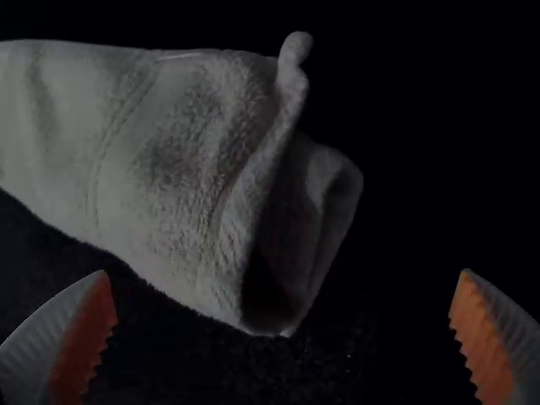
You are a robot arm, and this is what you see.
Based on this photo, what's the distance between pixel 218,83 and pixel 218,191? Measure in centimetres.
approximately 5 centimetres

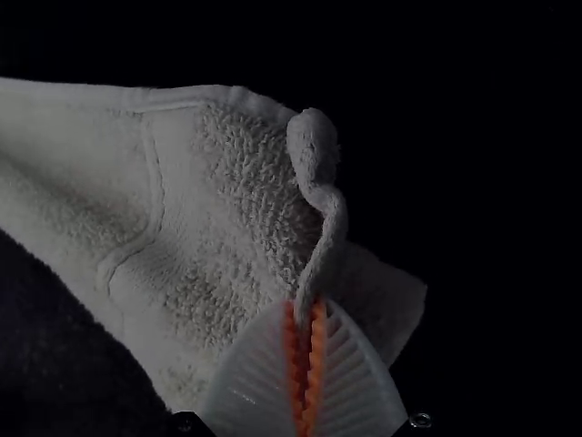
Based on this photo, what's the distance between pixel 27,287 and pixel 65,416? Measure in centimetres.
approximately 9 centimetres

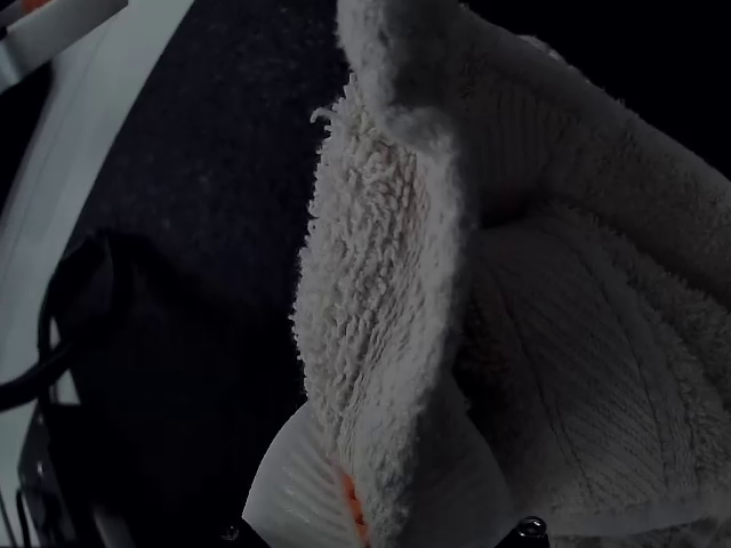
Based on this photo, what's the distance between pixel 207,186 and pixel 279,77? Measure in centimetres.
approximately 7 centimetres

